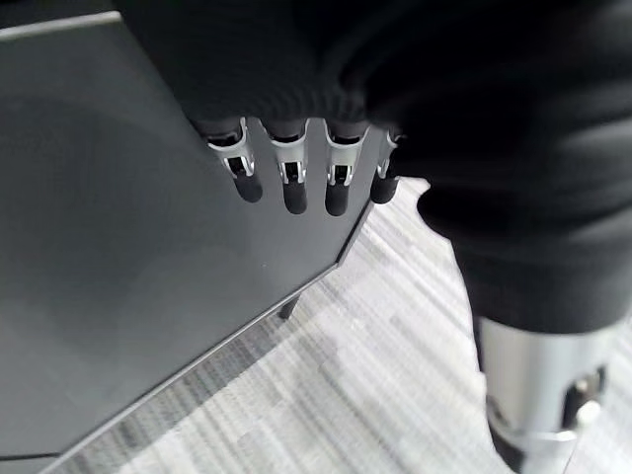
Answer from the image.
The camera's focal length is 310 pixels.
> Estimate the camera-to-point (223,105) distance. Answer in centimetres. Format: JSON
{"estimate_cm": 7.4}
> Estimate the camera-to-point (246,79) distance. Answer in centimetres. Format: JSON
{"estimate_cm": 6.5}
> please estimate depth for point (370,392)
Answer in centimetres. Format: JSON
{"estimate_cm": 61.0}
